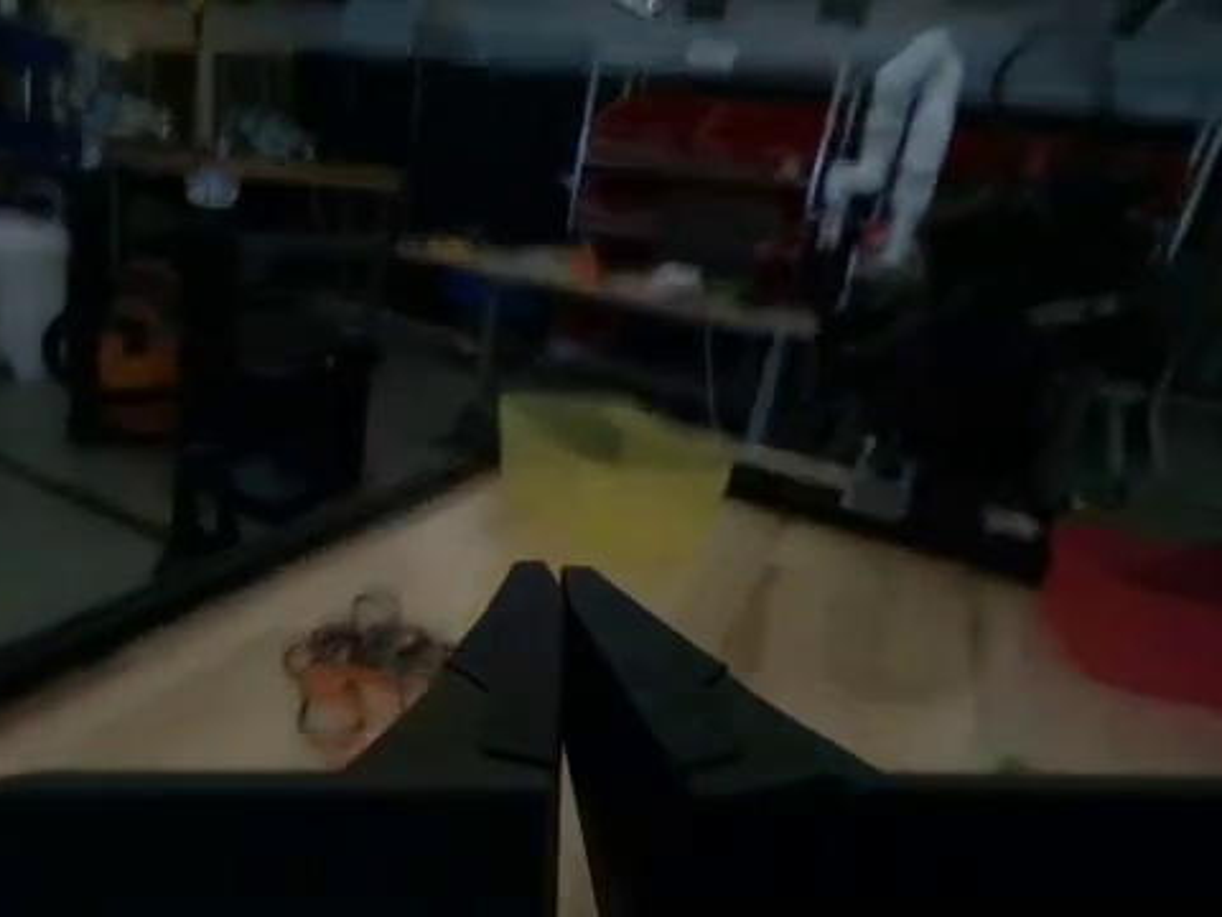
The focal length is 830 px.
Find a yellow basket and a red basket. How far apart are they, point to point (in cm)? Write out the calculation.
Yellow basket: pixel (617, 475), depth ≈ 59.0 cm
Red basket: pixel (1177, 620), depth ≈ 48.3 cm
Offset across the image ≈ 32.8 cm
Depth offset = 59.0 - 48.3 = 10.7 cm
Total distance = √(offset across the image² + depth offset²) = √(32.8² + 10.7²) = 34.5 cm
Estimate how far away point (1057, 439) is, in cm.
62.1
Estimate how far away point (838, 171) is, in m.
2.278
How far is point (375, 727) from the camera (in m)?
0.380
